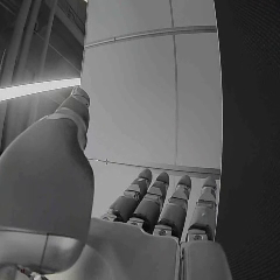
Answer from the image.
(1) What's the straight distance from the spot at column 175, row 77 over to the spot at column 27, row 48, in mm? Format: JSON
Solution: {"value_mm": 1942}
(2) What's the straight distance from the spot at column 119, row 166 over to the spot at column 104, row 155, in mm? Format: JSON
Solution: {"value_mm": 136}
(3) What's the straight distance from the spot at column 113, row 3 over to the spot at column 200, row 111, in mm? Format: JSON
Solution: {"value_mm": 1086}
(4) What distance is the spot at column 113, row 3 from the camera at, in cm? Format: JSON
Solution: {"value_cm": 125.5}
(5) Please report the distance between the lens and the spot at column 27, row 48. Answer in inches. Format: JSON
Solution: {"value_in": 63.9}
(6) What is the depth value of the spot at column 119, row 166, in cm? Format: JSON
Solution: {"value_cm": 111.7}
